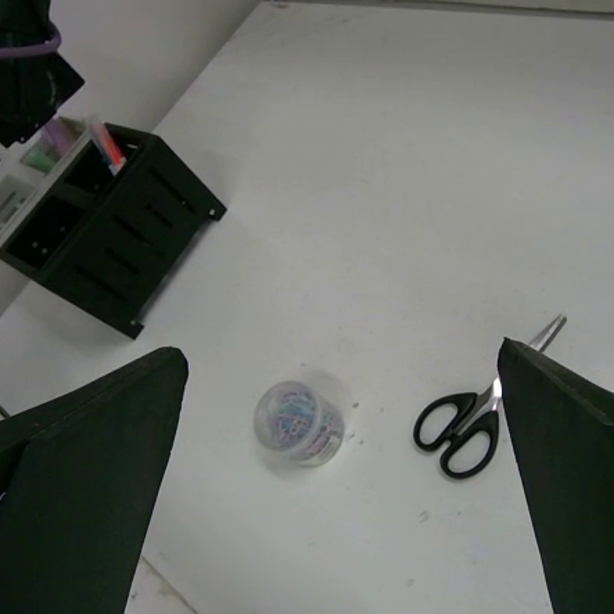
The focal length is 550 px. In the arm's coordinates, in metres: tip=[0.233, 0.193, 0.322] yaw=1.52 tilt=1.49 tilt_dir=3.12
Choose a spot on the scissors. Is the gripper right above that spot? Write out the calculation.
Scissors: pixel (476, 416)
Where the gripper would land: (509, 541)
Gap right in the image ≈ -0.012 m
Gap up in the image ≈ 0.091 m
Image right, in the arm's axes = (cos(yaw), sin(yaw)) = (cos(1.52), sin(1.52)) = (0.051, 0.999)
Image up, in the arm's axes = (-sin(yaw), cos(yaw)) = (-0.999, 0.051)
Move = gap right × image right + gap up × image up = -0.012 × (0.051, 0.999) + 0.091 × (-0.999, 0.051) = (-0.092, -0.007) m
Target = tip + move = (0.233, 0.193) + (-0.092, -0.007) = (0.141, 0.186) m
Length of the move = √((-0.092)² + (-0.007)²) = 0.092 m
Lined up (within 0.02 m)? 0.092 ≥ 0.02, so no
